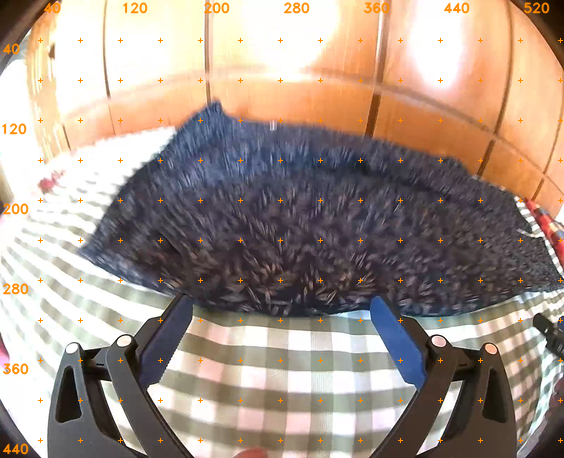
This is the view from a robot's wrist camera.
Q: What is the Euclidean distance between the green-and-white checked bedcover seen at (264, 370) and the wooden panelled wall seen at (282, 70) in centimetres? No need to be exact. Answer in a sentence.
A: The segment joining the green-and-white checked bedcover seen at (264, 370) and the wooden panelled wall seen at (282, 70) has a length of 53 cm.
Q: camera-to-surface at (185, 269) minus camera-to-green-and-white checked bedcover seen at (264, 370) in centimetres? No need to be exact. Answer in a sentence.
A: The front-to-back separation from the green-and-white checked bedcover seen at (264, 370) back to the surface at (185, 269) is 4 cm.
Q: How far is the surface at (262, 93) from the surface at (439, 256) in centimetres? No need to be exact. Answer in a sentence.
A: Going straight from the surface at (262, 93) to the surface at (439, 256) covers 48 cm.
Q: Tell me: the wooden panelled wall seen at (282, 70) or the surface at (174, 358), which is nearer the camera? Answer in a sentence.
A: Between the wooden panelled wall seen at (282, 70) and the surface at (174, 358), the lens is nearest to the surface at (174, 358).
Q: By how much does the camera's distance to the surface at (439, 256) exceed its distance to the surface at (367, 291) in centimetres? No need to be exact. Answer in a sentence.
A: The distance from the camera to the surface at (439, 256) exceeds that to the surface at (367, 291) by 3 cm.
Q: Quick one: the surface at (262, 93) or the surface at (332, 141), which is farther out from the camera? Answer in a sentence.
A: In terms of distance to the camera, between the surface at (332, 141) and the surface at (262, 93) the larger belongs to the surface at (262, 93).
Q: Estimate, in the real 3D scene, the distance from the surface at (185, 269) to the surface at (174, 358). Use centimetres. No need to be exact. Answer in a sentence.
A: From the surface at (185, 269) to the surface at (174, 358) it is 7 cm.
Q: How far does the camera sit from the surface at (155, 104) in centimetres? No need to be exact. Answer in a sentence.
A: The range from the camera to the surface at (155, 104) is 46 cm.
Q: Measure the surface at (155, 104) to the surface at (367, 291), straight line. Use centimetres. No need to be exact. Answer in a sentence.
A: The real-world distance between the surface at (155, 104) and the surface at (367, 291) is approximately 67 cm.
